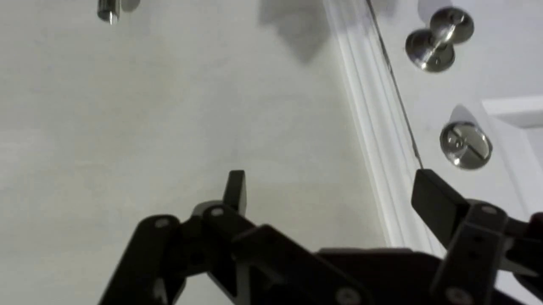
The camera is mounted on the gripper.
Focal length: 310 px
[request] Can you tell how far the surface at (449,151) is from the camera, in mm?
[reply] 421 mm
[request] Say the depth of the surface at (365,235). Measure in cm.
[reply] 33.4 cm
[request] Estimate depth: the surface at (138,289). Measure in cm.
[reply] 8.0 cm
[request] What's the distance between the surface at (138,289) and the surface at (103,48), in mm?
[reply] 371 mm
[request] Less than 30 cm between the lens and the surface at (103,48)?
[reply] no
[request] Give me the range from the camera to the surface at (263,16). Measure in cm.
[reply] 40.8 cm
